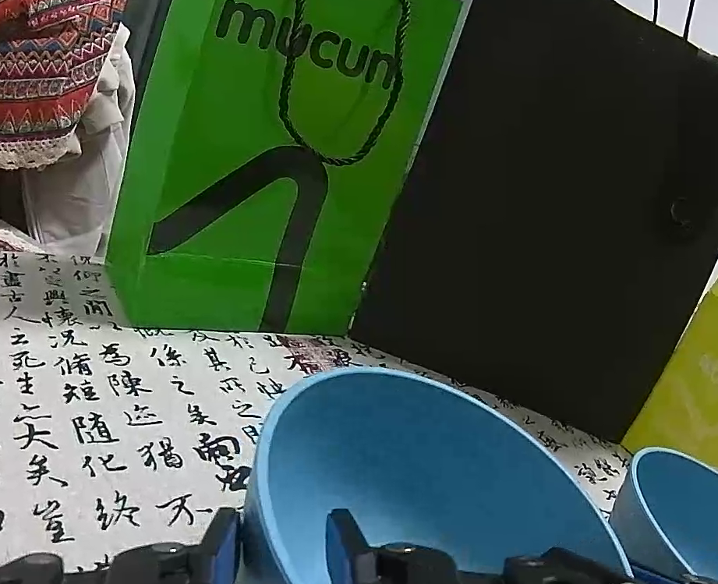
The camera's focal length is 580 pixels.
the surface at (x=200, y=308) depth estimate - 15.1 inches.
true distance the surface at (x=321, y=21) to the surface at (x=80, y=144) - 26.3 inches.
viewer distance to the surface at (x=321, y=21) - 13.2 inches.
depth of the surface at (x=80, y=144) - 33.4 inches.
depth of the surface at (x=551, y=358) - 18.1 inches.
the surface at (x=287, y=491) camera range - 7.4 inches.
